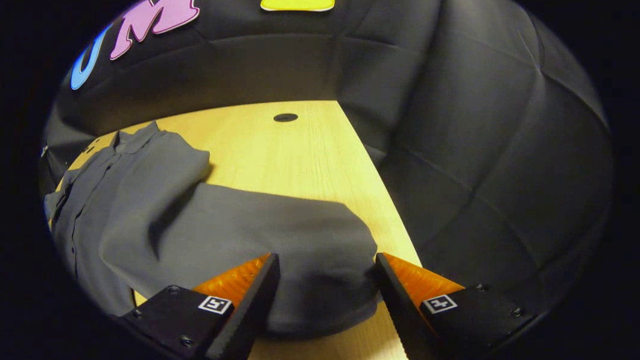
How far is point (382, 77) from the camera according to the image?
45.2 cm

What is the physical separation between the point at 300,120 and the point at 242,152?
164mm

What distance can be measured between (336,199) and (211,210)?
145 millimetres

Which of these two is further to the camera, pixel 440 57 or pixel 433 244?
pixel 433 244

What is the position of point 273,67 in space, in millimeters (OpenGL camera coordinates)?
(-124, 333, -417)

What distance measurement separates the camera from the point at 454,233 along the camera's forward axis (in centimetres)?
40.6

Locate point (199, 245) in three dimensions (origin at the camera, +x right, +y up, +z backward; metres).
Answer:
(-0.119, -0.074, -0.154)

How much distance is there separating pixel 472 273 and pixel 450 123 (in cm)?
46.7

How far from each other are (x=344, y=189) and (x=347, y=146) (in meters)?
0.110

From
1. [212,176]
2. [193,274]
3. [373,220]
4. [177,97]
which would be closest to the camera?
[193,274]

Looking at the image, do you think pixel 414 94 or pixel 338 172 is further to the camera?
pixel 414 94

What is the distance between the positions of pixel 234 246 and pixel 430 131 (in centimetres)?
48.6

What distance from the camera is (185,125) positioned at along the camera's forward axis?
41.1 cm

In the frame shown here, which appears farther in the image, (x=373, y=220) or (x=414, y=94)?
(x=414, y=94)

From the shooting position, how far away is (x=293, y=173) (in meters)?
0.254

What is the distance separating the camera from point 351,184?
241mm

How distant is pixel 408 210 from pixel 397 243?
1.297ft

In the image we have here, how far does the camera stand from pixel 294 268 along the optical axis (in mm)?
146

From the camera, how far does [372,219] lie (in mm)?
199

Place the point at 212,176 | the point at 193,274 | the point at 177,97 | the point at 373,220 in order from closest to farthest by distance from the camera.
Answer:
the point at 193,274 → the point at 373,220 → the point at 212,176 → the point at 177,97

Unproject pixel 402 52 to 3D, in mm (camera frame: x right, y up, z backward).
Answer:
(223, 395, -383)

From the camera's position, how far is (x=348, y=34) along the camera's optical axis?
0.349 m

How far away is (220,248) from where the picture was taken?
0.156 m
